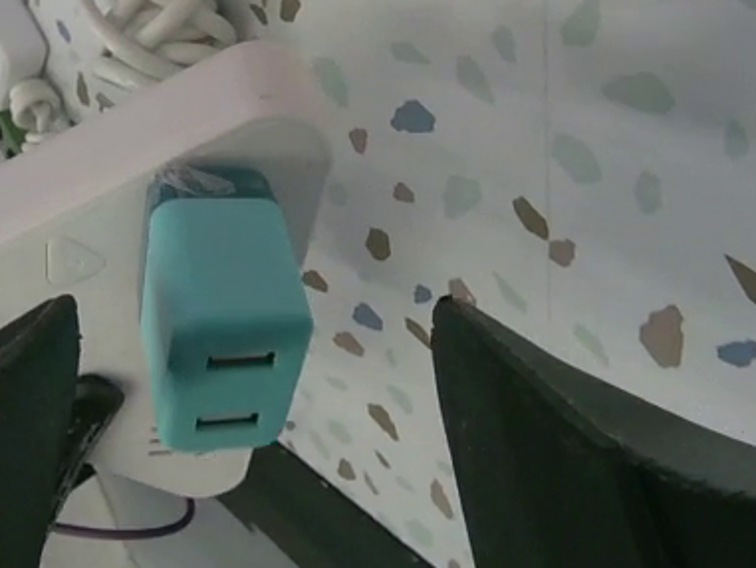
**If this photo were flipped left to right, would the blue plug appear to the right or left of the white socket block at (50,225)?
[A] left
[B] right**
[A] left

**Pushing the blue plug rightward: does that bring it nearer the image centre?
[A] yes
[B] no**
[A] yes

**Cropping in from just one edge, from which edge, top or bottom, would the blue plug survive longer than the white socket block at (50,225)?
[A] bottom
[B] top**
[B] top

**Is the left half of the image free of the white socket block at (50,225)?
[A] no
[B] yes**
[A] no

